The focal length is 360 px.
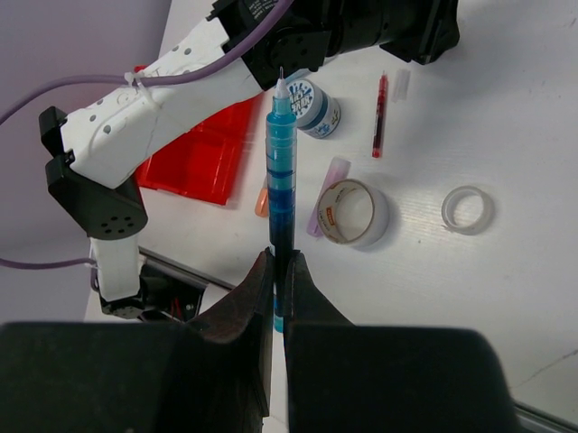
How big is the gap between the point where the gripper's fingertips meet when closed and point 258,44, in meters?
0.207

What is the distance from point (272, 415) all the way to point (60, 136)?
0.340 m

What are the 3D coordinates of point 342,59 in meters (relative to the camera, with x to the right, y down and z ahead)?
(0.069, -0.234, 0.535)

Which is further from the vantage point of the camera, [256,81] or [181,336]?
[256,81]

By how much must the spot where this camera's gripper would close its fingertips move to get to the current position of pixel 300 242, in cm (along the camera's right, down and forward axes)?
(1.1, 2.3, 38.5)

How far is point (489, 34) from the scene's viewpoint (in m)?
0.416

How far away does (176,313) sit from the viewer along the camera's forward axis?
0.653m

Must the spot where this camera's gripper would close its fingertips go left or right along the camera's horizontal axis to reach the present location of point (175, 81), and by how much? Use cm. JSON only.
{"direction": "left", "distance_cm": 9.4}

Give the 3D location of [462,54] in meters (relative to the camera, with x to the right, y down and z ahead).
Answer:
(0.204, -0.196, 0.432)

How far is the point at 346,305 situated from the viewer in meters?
0.476

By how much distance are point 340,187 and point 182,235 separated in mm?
370

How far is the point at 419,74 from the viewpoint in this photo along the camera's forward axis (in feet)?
1.514

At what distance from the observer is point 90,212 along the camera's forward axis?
34.8 cm

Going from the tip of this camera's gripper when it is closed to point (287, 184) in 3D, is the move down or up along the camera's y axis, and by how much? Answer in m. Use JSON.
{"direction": "up", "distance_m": 0.029}

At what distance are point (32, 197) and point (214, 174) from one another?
40.8cm

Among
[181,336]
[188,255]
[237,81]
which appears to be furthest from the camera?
[188,255]

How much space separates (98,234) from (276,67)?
0.256m

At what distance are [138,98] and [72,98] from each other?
1.977 feet

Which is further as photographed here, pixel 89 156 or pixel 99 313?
pixel 99 313

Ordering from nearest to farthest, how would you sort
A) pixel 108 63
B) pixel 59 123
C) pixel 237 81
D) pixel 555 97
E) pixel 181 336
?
pixel 181 336 → pixel 237 81 → pixel 59 123 → pixel 555 97 → pixel 108 63

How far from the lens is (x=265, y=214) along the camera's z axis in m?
0.573

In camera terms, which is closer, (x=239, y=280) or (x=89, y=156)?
(x=89, y=156)

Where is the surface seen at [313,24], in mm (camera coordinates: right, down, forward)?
(14, -155, 288)

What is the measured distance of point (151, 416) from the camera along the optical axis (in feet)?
0.101

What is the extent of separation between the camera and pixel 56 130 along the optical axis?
0.325 meters

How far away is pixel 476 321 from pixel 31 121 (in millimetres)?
864

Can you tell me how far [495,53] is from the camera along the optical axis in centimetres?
41.0
